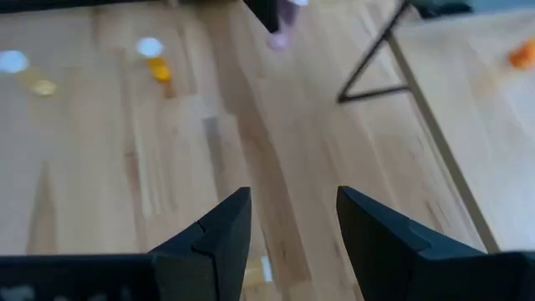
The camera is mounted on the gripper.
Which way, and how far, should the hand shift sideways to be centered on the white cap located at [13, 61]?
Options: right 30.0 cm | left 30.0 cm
left 30.0 cm
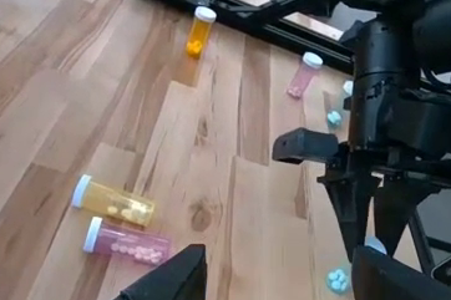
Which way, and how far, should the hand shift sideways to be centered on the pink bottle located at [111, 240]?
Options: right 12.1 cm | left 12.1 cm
left 12.1 cm
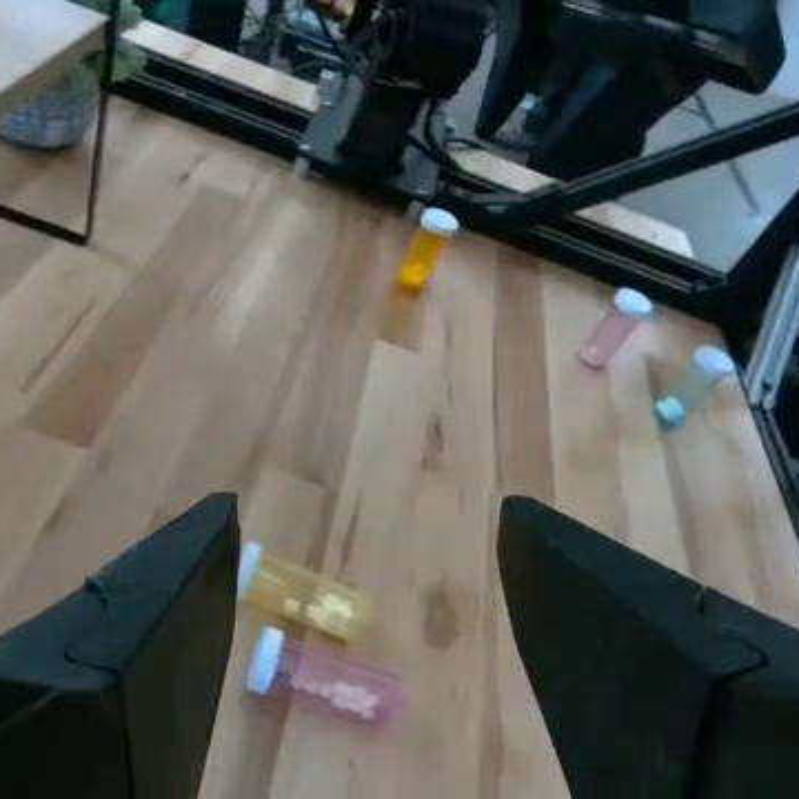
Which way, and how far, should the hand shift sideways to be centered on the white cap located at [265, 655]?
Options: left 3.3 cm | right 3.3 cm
left 3.3 cm
